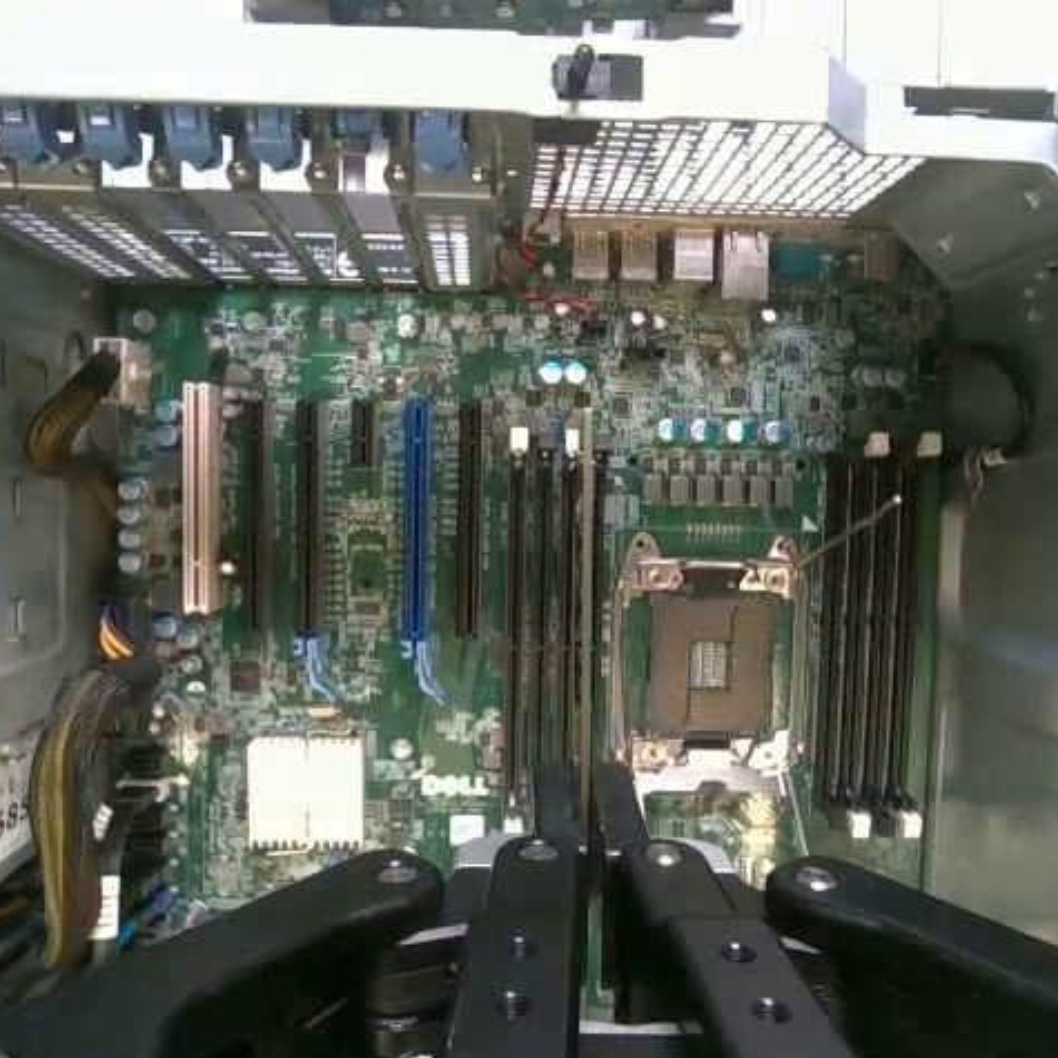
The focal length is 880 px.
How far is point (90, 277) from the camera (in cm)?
32.3
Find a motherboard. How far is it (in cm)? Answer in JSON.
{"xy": [446, 544], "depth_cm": 34.2}
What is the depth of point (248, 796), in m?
0.34
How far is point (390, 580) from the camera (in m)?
0.34
